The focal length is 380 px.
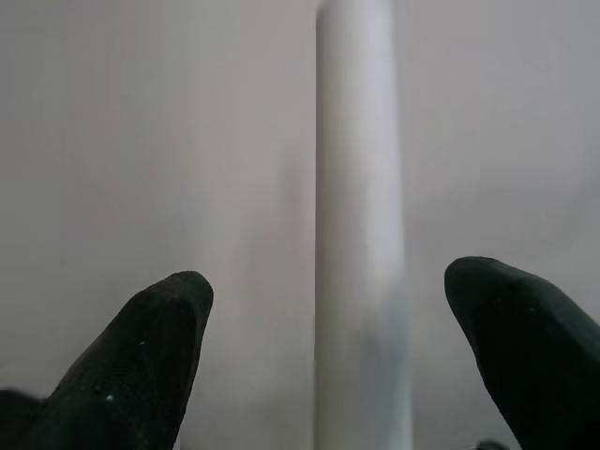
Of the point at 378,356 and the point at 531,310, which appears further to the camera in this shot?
the point at 378,356

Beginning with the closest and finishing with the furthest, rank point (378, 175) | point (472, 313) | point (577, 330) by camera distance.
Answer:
point (577, 330) < point (472, 313) < point (378, 175)

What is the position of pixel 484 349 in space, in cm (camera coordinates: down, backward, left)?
(2.6, -8.2, -3.8)

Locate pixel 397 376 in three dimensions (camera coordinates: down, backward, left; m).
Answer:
(0.039, -0.100, -0.024)

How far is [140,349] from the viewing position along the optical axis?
2.57 inches

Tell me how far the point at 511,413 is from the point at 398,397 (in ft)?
0.100

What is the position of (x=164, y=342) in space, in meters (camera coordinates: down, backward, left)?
(0.022, -0.073, 0.027)

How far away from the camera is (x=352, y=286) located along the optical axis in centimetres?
10.1

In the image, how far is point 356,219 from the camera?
109 mm

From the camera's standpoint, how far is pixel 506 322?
0.074 metres

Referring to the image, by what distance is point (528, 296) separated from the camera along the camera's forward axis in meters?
0.071

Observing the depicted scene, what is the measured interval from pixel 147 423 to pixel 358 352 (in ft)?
0.170

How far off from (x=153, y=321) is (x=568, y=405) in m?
0.071

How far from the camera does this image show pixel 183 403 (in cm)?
7.8

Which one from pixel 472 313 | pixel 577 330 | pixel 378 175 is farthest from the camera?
pixel 378 175

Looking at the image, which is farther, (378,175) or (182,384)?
(378,175)

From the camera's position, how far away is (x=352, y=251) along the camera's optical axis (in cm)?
10.4

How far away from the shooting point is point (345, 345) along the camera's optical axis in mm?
98

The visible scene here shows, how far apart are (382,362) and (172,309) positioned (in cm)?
5.4

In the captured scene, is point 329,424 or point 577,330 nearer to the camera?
point 577,330

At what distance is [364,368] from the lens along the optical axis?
3.81 inches
